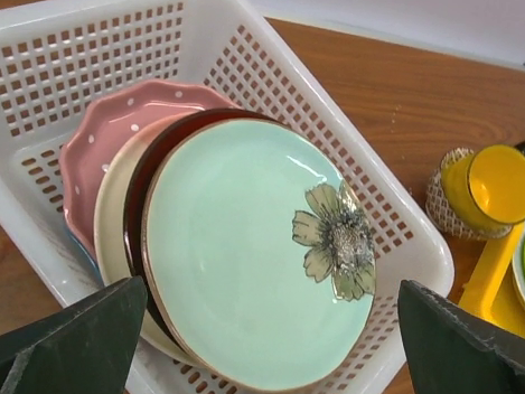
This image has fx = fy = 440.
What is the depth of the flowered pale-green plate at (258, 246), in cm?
30.4
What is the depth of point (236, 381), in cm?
26.5
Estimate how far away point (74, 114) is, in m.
0.367
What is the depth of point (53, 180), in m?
0.351
